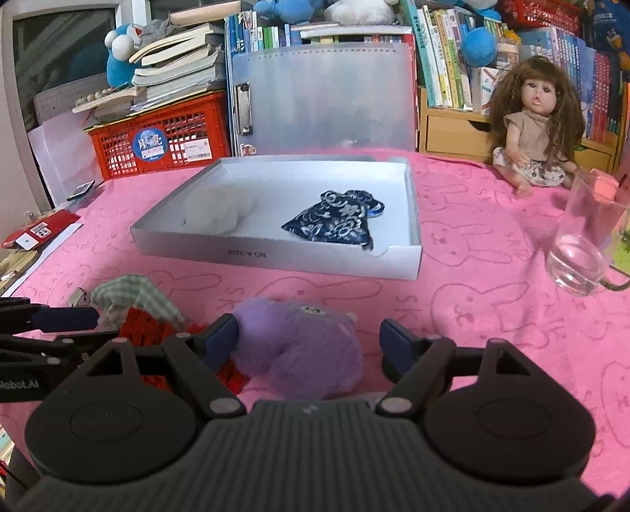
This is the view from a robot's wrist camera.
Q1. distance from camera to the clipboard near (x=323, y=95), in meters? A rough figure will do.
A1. 0.47 meters

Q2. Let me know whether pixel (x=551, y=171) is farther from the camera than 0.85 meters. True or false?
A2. false

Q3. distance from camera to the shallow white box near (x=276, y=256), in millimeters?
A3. 251 millimeters

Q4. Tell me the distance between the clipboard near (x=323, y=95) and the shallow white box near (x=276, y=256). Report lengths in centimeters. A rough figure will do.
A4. 36 centimeters

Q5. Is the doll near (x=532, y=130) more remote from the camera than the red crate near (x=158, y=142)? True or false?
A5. false

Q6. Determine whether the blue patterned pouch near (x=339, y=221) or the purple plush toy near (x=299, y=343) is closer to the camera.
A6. the purple plush toy

